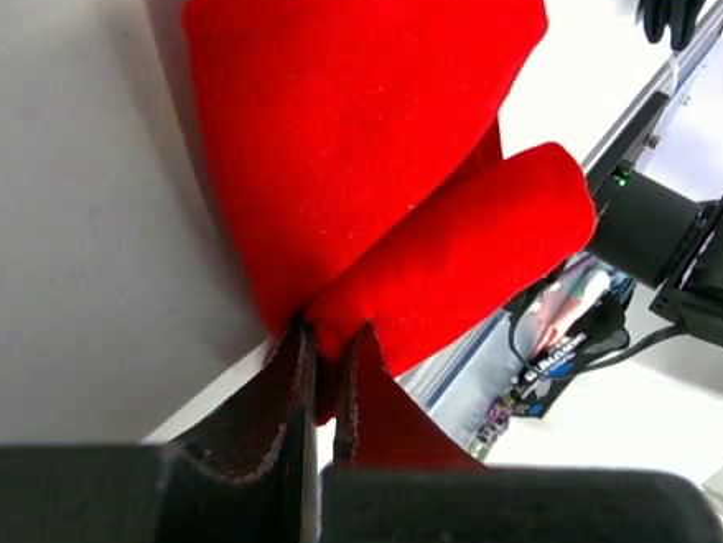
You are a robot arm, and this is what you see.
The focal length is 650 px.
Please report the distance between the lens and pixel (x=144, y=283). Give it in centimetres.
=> 10 cm
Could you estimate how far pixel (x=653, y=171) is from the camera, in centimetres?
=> 75 cm
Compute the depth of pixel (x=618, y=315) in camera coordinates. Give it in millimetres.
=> 828 mm
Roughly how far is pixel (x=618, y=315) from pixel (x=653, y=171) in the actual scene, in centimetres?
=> 19 cm
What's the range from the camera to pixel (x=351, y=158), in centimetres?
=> 11 cm
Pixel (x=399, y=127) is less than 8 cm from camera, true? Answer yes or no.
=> no
